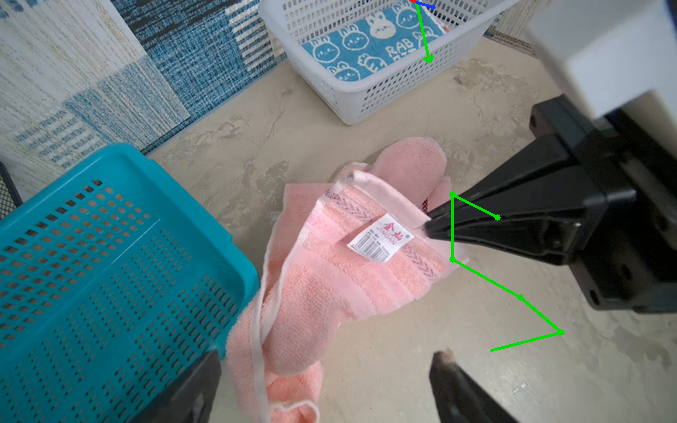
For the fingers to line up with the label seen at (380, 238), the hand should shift 0.04m right.
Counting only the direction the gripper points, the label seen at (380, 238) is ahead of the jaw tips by 0.08m.
